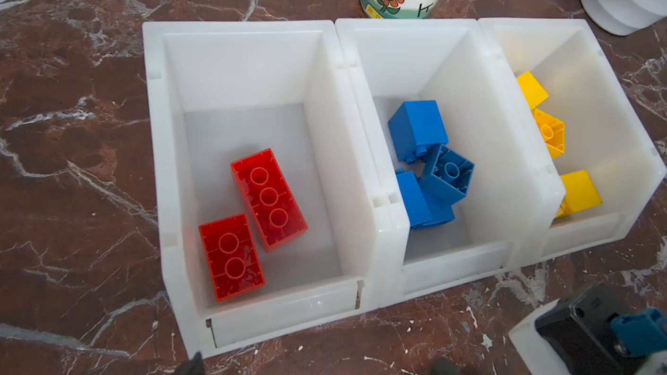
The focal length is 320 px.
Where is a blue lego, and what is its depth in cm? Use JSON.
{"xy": [416, 122], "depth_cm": 26.5}
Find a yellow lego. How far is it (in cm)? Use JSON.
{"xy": [583, 199], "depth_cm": 28.0}
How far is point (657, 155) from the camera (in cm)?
25.1
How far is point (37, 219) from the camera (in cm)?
21.4
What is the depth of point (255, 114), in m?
0.270
